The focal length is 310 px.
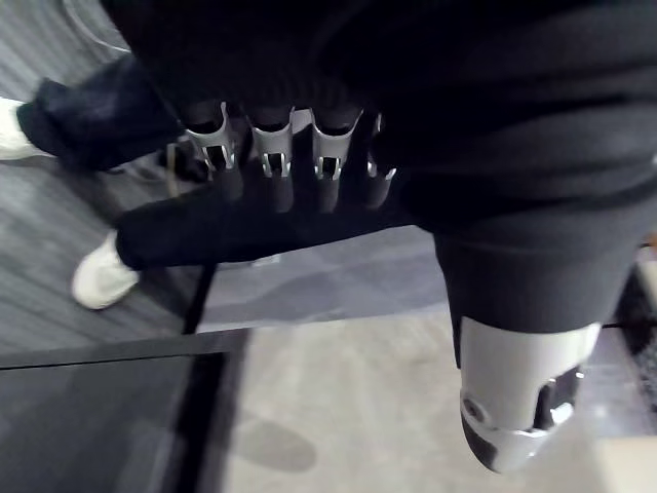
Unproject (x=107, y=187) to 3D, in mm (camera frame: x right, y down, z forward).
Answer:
(-548, -166, 736)

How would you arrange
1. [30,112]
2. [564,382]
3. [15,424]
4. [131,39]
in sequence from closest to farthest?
[131,39], [564,382], [15,424], [30,112]

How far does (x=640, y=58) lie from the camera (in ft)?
0.138

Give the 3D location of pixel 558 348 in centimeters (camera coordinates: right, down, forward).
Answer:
(5.9, 2.4, 8.3)

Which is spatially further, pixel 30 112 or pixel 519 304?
pixel 30 112

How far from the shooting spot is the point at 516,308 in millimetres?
80

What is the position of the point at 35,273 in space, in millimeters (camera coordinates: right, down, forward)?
(-584, 32, 594)

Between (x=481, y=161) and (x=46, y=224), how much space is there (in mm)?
834

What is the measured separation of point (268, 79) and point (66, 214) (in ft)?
2.685

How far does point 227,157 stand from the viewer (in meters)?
0.136

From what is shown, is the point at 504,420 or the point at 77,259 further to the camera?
the point at 77,259

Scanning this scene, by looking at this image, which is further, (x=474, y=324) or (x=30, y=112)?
(x=30, y=112)

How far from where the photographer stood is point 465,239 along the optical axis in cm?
7.4

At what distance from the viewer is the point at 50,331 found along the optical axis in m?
0.600

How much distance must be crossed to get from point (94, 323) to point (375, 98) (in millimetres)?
829

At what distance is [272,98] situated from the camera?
7.0 cm

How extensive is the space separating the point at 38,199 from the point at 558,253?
2.801ft

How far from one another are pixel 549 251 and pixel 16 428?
15.44 inches

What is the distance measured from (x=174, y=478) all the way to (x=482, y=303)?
6.65 inches

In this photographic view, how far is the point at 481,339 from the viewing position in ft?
0.300

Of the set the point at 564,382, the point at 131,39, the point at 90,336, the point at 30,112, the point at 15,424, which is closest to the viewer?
the point at 131,39

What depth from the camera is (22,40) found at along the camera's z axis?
61.4 centimetres

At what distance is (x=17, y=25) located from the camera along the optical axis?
1.994 feet
